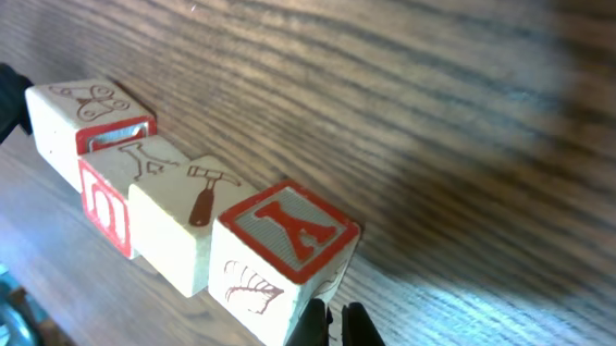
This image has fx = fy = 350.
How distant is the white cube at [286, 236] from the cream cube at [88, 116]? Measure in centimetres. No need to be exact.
about 9 cm

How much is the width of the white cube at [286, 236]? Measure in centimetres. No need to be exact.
about 4 cm

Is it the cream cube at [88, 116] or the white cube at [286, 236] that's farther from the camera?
the cream cube

